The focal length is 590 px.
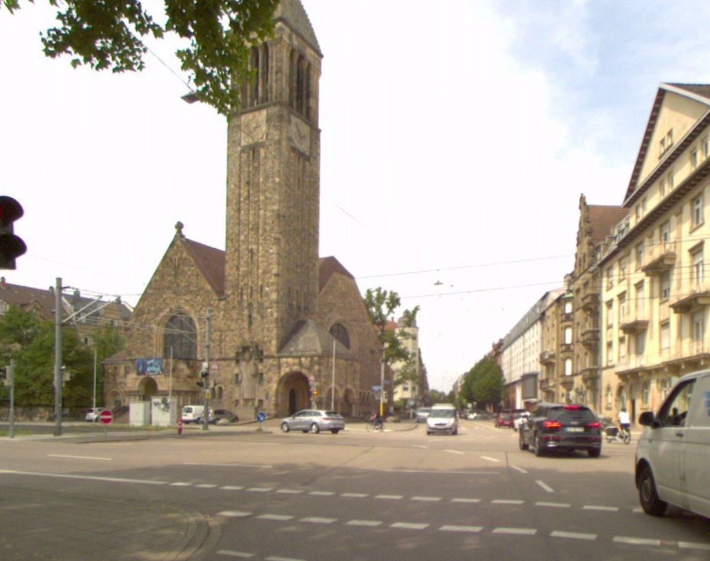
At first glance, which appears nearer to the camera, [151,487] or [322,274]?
[151,487]

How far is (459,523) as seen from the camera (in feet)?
26.9

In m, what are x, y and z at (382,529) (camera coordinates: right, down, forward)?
(0.36, 3.31, 7.41)

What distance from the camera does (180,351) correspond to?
69.0m

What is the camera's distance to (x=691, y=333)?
33.9m

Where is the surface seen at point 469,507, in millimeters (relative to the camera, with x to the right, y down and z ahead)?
(2009, 3905, 9553)

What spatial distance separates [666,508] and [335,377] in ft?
173

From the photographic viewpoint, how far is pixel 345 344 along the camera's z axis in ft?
206

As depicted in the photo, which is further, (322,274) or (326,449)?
(322,274)

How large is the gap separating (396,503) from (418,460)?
7288 mm

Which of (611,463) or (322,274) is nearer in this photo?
(611,463)

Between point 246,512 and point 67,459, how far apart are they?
12467 millimetres

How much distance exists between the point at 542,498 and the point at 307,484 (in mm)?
4923

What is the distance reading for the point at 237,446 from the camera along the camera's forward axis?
2253 cm

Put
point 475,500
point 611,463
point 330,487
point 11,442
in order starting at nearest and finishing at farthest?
point 475,500 → point 330,487 → point 611,463 → point 11,442

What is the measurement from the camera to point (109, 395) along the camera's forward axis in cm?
7277

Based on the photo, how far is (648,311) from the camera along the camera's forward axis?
41.7m

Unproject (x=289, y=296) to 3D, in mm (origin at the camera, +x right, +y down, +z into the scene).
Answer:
(-6389, 1923, 62832)

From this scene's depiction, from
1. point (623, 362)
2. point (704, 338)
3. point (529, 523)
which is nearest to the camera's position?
point (529, 523)

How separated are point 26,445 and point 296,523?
65.9ft

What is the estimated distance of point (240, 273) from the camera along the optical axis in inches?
2553

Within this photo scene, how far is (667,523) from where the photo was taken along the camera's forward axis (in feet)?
20.9

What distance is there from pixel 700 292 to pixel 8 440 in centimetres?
3629
